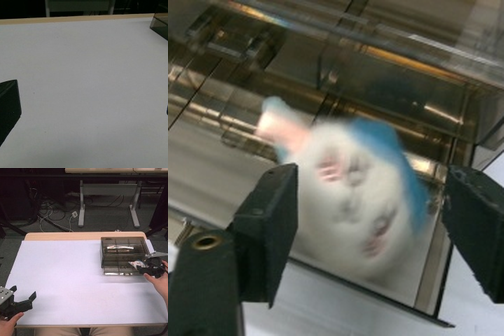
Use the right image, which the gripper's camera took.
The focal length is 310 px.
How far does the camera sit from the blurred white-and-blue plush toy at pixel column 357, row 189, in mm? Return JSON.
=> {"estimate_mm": 96}
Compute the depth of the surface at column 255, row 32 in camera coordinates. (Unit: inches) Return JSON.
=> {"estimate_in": 4.7}
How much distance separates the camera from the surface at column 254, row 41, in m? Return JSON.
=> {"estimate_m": 0.120}
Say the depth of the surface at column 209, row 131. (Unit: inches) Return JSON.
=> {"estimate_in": 7.9}
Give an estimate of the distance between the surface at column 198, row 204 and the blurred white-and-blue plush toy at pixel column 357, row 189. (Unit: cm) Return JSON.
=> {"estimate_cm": 12.0}
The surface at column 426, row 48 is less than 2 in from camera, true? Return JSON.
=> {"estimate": false}
